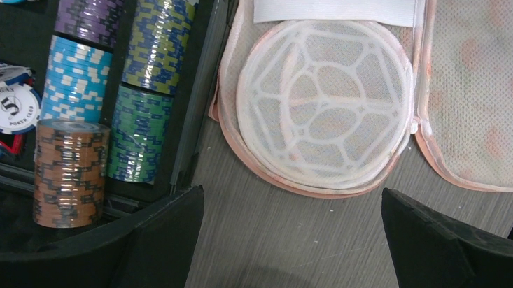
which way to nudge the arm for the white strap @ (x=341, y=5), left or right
right

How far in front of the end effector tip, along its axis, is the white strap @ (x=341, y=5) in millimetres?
approx. 166mm

